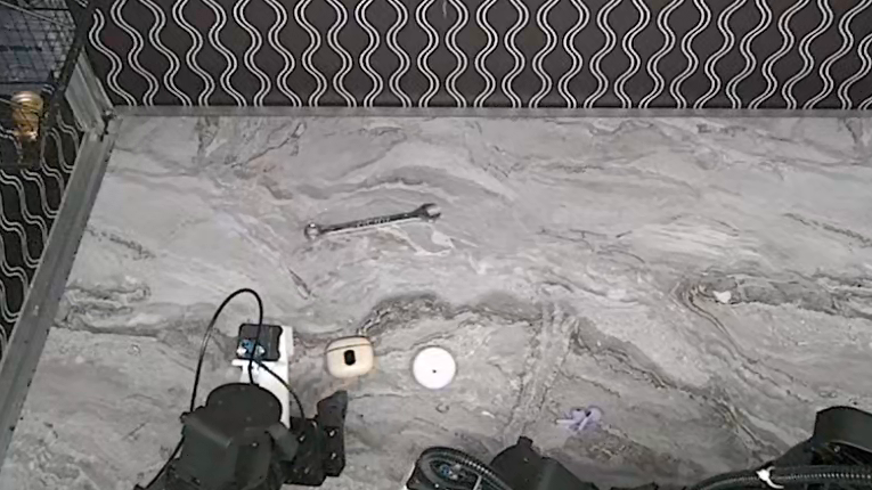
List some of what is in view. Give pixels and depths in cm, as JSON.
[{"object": "steel combination wrench", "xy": [422, 207], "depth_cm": 111.8}]
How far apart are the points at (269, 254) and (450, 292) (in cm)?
23.7
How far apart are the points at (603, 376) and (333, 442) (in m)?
0.355
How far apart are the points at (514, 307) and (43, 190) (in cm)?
64.4
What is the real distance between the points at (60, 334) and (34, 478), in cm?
17.6
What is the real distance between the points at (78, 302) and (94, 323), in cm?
4.1
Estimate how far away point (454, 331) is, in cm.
100.8
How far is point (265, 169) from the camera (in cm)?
117.0
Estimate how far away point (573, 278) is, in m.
1.054
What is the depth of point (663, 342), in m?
1.002
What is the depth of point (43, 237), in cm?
114.0
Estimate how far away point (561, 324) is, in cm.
101.3
